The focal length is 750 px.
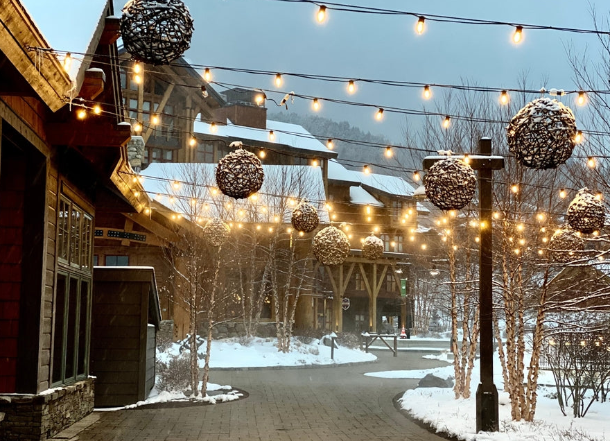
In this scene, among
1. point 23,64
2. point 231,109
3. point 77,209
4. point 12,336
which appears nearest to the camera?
point 23,64

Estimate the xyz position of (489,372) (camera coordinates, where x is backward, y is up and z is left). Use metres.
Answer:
(-10.37, -2.11, -2.56)

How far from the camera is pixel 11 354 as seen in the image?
900 cm

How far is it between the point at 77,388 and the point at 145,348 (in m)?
2.22

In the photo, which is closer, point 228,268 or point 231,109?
point 228,268

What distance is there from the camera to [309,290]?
111 feet

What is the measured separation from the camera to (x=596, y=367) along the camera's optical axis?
12.5 meters

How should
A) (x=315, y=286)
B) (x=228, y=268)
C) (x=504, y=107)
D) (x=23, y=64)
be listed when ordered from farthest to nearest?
(x=315, y=286) → (x=228, y=268) → (x=504, y=107) → (x=23, y=64)

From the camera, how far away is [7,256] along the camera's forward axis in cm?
918

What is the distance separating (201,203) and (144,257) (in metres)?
3.21

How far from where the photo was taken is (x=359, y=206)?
131 feet

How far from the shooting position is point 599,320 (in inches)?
580

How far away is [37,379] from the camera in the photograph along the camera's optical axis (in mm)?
8949

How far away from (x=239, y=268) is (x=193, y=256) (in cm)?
1169

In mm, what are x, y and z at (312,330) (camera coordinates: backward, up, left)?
(-31753, -4674, -309)

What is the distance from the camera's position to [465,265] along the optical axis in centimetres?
1546

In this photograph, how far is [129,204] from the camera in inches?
514

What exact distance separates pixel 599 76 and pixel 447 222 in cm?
481

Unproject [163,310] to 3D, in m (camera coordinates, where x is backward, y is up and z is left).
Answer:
(-27.00, -3.25, 5.11)

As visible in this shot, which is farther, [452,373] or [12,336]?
[452,373]

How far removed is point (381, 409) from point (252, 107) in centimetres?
3059

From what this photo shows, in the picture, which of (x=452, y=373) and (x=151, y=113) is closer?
(x=151, y=113)

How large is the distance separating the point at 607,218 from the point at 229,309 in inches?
850
